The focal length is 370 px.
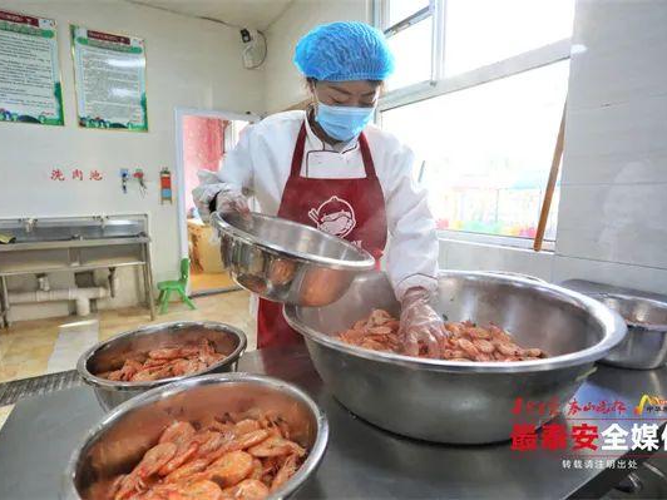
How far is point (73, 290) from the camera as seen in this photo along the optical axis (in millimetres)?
4180

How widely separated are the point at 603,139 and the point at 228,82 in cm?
461

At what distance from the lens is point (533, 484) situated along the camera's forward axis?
1.93 ft

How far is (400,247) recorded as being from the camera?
122 centimetres

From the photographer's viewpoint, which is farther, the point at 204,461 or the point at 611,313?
the point at 611,313

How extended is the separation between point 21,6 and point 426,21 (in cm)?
399

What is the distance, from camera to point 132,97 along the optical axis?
4376 mm

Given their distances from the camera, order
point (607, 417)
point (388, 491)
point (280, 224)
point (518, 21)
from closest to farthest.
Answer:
1. point (388, 491)
2. point (607, 417)
3. point (280, 224)
4. point (518, 21)

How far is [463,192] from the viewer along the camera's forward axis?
2.79 m

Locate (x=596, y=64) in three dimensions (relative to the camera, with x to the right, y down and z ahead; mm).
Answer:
(1231, -869, 1693)

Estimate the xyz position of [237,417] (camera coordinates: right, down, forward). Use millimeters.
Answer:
(-180, 316, 699)

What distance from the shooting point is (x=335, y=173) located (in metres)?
1.38

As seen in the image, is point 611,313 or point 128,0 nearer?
point 611,313

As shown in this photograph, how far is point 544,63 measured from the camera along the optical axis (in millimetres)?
2080

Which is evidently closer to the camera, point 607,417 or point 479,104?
point 607,417

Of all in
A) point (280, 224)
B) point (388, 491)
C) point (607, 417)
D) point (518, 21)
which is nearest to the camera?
point (388, 491)

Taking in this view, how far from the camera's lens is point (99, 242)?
3961 mm

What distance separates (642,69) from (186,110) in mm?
4600

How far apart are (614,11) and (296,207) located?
1.69 m

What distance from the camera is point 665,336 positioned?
3.02ft

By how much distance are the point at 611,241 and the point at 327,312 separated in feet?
4.78

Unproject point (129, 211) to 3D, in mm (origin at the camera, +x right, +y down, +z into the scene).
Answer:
(-2452, -469, 4516)

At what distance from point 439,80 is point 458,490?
9.24 feet
